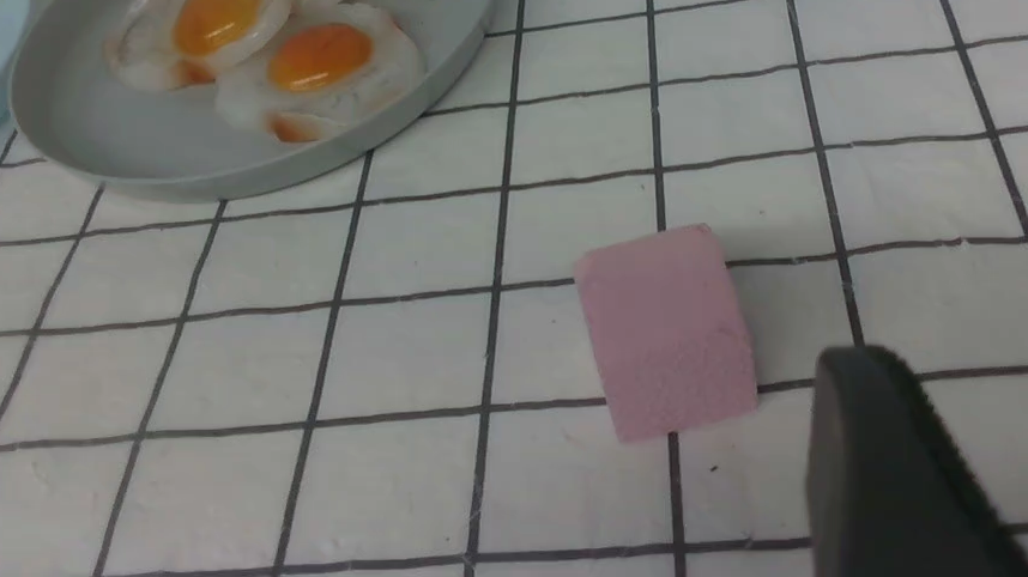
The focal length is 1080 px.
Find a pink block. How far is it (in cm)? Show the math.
Position in the image: (671, 332)
Edge pixels: (642, 238), (695, 427)
Size in pixels = √((695 − 642)² + (427 − 238)²) = 196 px
Actual size ≈ 4.7 cm
Distance = focal length × actual size ÷ size in pixels = 1080 × 4.7 ÷ 196 = 25.9 cm
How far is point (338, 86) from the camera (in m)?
0.38
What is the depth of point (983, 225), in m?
0.29
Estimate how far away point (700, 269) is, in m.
0.25
